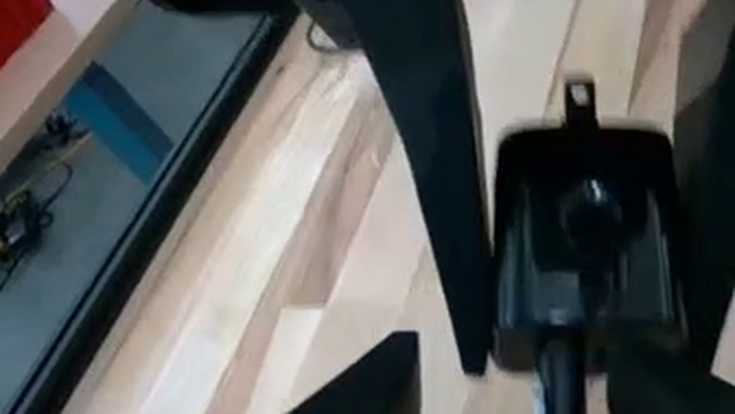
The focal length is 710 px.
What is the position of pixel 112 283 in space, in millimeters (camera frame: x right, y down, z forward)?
(-155, 48, 454)

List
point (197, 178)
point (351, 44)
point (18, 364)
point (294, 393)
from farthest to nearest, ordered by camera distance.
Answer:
point (18, 364) > point (197, 178) > point (294, 393) > point (351, 44)

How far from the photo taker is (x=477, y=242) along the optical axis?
0.391ft

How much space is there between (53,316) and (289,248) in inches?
75.08

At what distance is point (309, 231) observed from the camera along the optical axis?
41.6cm

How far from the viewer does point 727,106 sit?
0.11 m

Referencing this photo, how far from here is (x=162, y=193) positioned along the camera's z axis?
490mm

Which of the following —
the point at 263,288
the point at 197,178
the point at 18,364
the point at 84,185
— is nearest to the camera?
the point at 263,288

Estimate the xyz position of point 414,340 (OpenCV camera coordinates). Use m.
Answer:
(0.007, 0.019, 0.101)

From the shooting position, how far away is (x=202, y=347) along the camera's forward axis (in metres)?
0.39

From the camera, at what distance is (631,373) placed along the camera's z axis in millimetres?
89

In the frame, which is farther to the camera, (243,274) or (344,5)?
(243,274)

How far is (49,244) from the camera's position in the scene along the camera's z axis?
94.09 inches

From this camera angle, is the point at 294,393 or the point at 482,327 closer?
the point at 482,327

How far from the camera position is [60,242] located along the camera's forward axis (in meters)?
2.36

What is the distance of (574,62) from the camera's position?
0.40 meters

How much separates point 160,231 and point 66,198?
2.25 m

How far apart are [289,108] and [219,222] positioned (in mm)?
104

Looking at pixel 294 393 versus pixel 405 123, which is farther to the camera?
pixel 294 393

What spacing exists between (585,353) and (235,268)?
332 mm

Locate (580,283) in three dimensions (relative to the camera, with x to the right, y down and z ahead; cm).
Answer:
(3.4, 1.2, 11.1)

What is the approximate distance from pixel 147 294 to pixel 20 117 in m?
0.57
